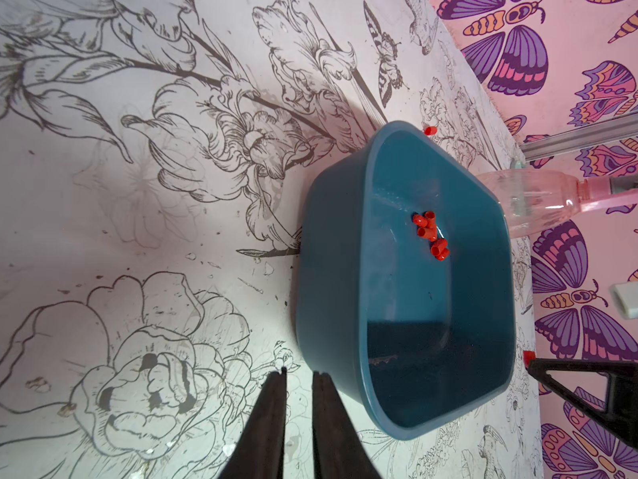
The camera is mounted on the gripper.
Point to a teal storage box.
329,256

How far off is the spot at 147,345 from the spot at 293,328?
8.4 centimetres.

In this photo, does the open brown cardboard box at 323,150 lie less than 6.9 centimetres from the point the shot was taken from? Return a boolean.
No open brown cardboard box in view.

